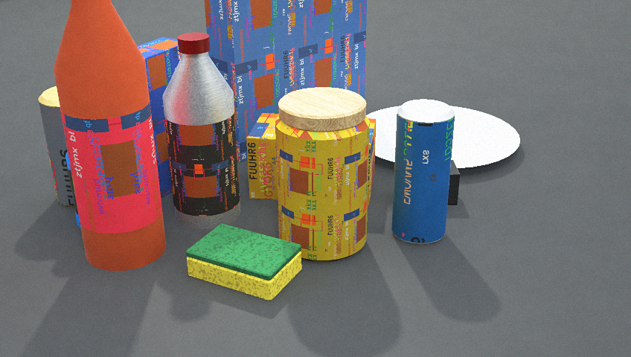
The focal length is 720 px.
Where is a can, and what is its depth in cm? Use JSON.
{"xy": [422, 170], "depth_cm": 66.5}
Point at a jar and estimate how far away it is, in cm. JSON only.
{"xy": [323, 172], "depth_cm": 63.0}
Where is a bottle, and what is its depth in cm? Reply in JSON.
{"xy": [201, 138], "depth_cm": 69.2}
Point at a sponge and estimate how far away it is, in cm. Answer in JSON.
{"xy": [245, 261], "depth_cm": 63.0}
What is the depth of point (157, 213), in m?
0.67
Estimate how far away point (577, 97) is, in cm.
108.0
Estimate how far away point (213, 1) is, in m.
0.82
